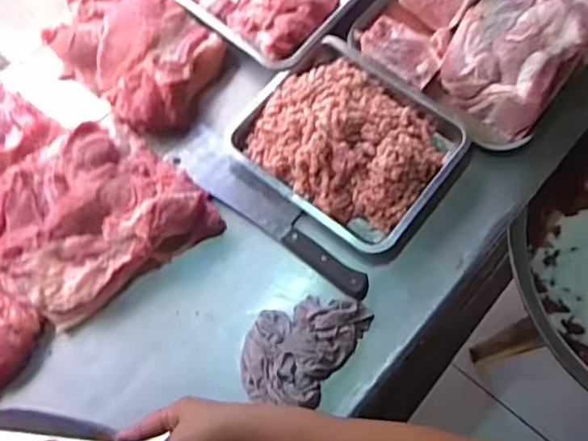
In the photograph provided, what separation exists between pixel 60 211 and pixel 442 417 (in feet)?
3.26

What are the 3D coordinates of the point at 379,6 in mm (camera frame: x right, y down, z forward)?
(144, -359, 967)

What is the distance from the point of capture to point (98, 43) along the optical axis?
0.92 m

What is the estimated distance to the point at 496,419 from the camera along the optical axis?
1.35 metres

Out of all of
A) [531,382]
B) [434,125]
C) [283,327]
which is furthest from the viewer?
[531,382]

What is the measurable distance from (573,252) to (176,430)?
0.75 m

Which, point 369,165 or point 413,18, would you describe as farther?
point 413,18

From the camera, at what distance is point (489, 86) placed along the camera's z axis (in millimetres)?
841

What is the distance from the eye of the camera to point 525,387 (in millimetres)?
1327

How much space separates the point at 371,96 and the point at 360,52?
0.281ft

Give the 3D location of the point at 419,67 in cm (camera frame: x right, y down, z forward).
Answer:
(19.7, -23.8, 89.0)

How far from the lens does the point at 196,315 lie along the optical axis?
0.83 metres

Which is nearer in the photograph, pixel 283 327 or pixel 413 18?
pixel 283 327

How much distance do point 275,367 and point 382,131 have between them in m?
0.36

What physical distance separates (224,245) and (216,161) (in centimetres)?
14.2

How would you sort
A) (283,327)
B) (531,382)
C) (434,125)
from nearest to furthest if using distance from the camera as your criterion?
(283,327), (434,125), (531,382)

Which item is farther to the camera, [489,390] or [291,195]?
[489,390]

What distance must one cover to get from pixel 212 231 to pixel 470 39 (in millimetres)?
479

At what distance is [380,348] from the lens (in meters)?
0.79

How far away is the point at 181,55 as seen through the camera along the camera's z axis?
35.74 inches

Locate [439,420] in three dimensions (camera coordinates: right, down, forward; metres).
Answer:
(0.355, 0.488, 1.366)

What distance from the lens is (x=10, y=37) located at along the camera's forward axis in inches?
76.13

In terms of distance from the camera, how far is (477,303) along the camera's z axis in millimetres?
1392
